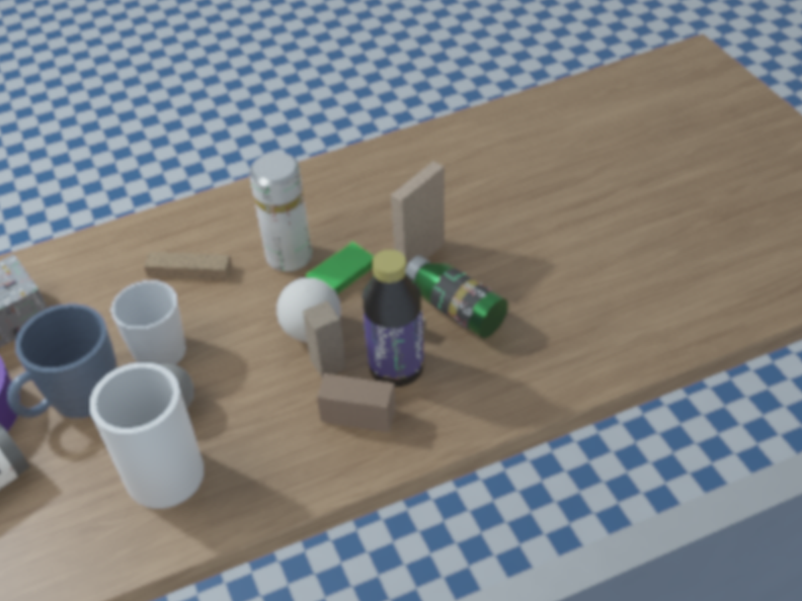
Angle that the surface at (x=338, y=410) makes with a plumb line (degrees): 1 degree
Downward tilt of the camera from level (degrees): 46 degrees
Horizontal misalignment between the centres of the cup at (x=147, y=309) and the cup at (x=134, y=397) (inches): 6 inches
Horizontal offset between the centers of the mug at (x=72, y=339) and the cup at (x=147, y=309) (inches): 3 inches
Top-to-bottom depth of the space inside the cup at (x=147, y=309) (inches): 3 inches
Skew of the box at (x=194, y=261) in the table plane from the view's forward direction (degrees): 82 degrees
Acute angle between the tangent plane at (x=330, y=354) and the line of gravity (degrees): 1 degree
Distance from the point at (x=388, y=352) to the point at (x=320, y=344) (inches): 3 inches
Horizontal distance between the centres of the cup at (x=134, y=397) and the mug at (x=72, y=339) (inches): 6 inches
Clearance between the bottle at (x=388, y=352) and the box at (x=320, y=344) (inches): 1 inch
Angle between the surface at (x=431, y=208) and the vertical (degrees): 0 degrees
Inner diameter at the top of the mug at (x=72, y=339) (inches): 3 inches
